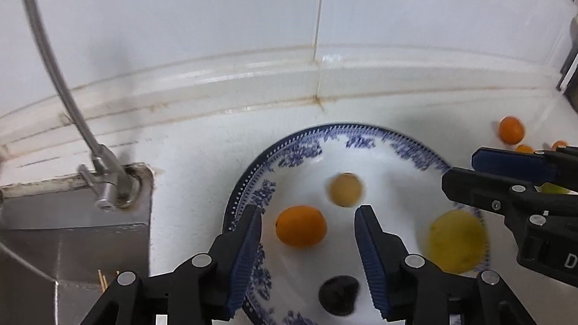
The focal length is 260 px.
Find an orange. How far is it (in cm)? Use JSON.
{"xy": [300, 225], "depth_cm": 16.9}
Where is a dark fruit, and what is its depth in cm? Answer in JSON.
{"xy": [338, 293], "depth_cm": 14.4}
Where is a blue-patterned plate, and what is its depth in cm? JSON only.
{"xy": [400, 171], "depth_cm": 23.4}
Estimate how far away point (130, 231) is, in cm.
18.9
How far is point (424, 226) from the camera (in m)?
0.198
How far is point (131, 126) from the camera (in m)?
0.249
